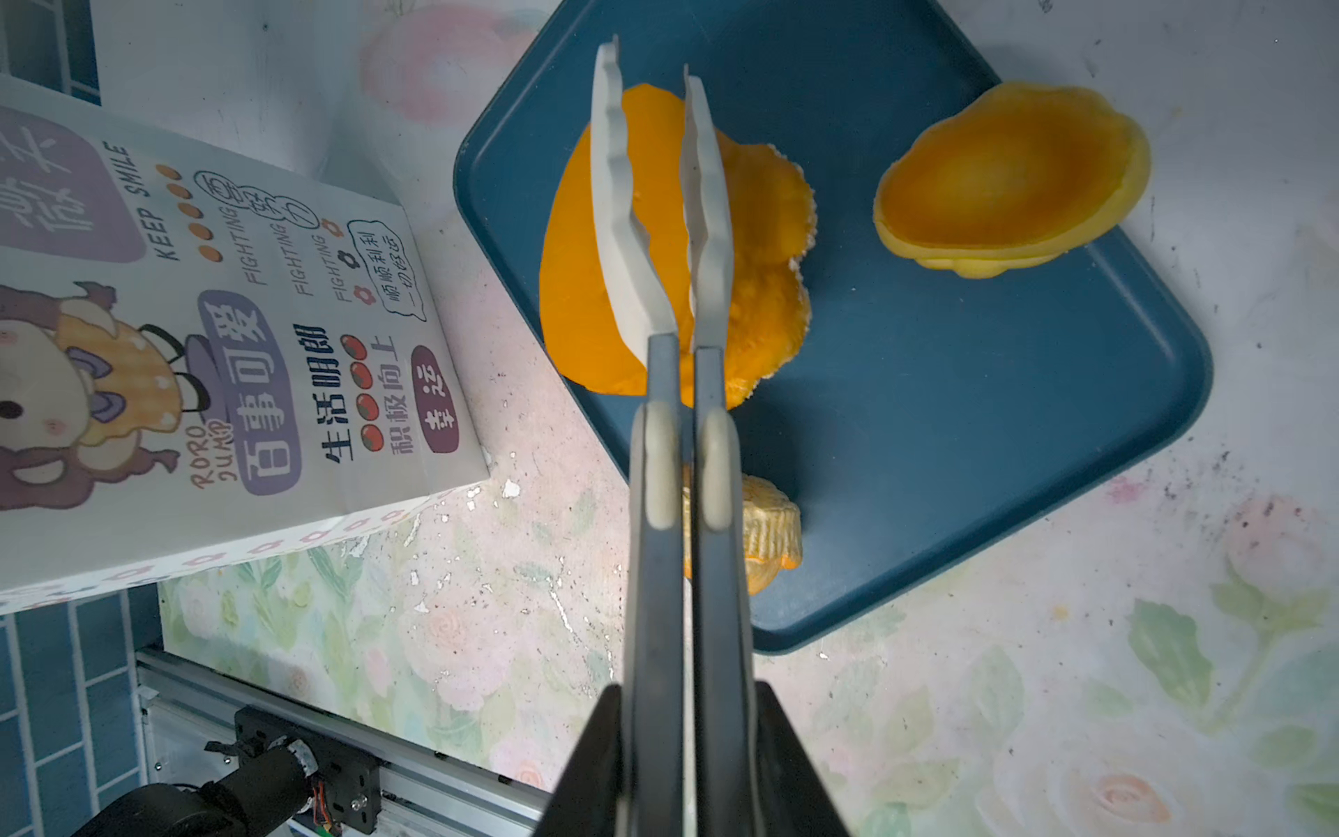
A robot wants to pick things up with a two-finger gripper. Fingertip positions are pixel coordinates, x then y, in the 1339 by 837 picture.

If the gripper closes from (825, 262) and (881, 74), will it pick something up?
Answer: No

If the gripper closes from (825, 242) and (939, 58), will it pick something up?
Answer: No

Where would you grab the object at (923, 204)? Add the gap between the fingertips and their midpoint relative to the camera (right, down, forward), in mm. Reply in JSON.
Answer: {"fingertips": [[969, 82], [1028, 292]], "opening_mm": 87, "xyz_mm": [134, -100, 199]}

